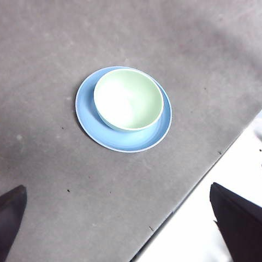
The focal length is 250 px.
### Am I, at my fingertips, closer than 20 inches to the plate near (88, 115)?
Yes

### Along the approach direction, how far is the bowl near (129, 98) past the fingertips in inches?
16.5 inches

### Operator question: is the bowl near (129, 98) to the gripper's left in this view?
No

